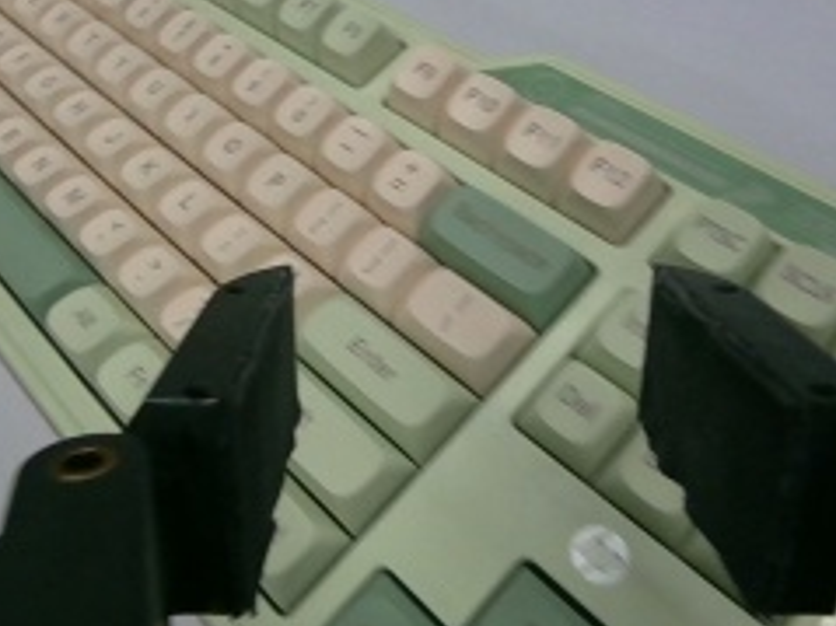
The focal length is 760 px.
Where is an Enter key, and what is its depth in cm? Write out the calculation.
Position in the image: (480, 236)
Edge pixels: (437, 205), (568, 299)
Span in the image = sqrt((568 - 437)^2 + (299 - 205)^2) = 161 px
Actual span ≈ 3.6 cm
Distance from the camera = focal length * actual span / span in the image = 760 * 3.6 / 161 = 17.0 cm
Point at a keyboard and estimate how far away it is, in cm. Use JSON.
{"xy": [141, 120], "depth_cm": 22.0}
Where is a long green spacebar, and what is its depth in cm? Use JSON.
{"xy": [43, 271], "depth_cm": 19.2}
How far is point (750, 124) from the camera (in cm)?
21.5
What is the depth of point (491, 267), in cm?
16.3
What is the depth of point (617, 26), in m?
0.246
